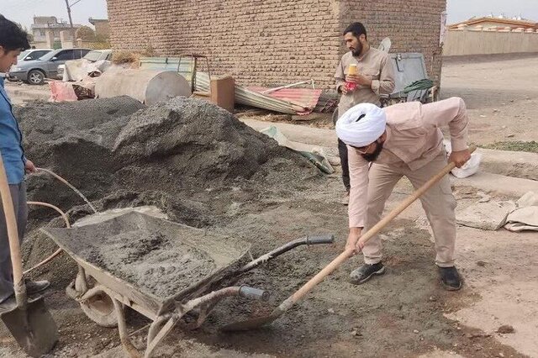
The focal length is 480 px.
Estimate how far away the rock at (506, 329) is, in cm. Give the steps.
Edges: (496, 330), (514, 329)
Real size ~ 11.0 cm
Size in the image = sqrt((514 - 496)**2 + (330 - 329)**2) = 18 px
Depth = focal length * real size / size in the image = 480 * 11.0 / 18 = 293.3 cm
